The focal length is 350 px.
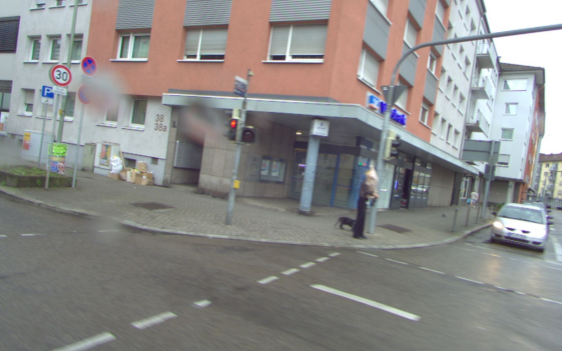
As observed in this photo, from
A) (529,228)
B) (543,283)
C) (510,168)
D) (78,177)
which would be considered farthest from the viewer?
(510,168)

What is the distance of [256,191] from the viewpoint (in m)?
14.1

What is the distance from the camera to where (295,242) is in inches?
347

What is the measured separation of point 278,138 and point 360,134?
11.2 ft

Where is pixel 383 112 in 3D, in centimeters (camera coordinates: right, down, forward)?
(355, -210, 1219)

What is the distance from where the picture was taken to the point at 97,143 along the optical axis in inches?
640

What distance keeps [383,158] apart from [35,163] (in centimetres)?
1674

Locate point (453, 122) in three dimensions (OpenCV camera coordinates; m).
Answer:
(12.77, -3.80, 26.03)

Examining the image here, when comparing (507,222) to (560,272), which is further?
(507,222)

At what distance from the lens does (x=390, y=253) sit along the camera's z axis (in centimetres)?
930

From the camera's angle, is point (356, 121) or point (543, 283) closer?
point (543, 283)

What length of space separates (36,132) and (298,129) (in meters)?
13.3

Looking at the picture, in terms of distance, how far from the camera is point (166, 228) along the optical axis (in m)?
8.57

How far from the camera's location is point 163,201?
11.6 metres

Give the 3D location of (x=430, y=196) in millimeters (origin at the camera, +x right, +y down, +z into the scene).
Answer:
(10192, 1351, 23953)

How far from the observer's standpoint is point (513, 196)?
146ft

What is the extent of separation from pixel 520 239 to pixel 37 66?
23365mm

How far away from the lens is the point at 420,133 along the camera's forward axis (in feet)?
62.5

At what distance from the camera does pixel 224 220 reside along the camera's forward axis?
397 inches

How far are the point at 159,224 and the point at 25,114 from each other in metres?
15.9

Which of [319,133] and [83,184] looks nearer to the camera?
[319,133]

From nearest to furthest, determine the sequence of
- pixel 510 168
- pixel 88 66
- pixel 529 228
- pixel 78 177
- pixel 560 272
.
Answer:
pixel 560 272 < pixel 88 66 < pixel 529 228 < pixel 78 177 < pixel 510 168

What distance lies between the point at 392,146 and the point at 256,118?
5.30m
